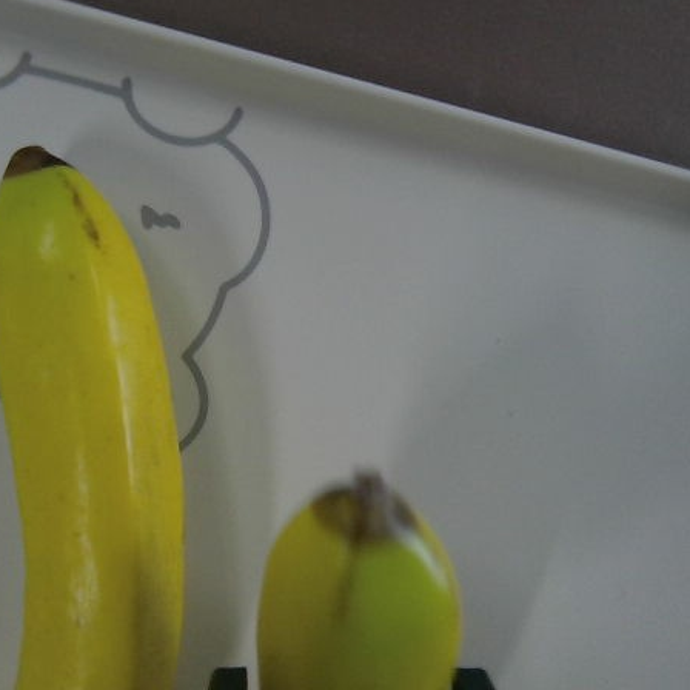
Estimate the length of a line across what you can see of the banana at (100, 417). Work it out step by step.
Actual size ≈ 3.6 cm
Endpoints: (6, 425), (171, 412)
Size in pixels = sqrt((171 - 6)^2 + (425 - 412)^2) = 166 px
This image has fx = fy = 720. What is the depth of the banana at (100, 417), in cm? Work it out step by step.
Distance = focal length * actual size / size in pixels = 720 * 3.6 / 166 = 15.6 cm
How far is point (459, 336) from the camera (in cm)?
19.8
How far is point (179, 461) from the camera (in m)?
0.175
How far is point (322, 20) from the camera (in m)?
0.189
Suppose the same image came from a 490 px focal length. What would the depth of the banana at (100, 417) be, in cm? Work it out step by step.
Distance = focal length * actual size / size in pixels = 490 * 3.6 / 166 = 10.6 cm
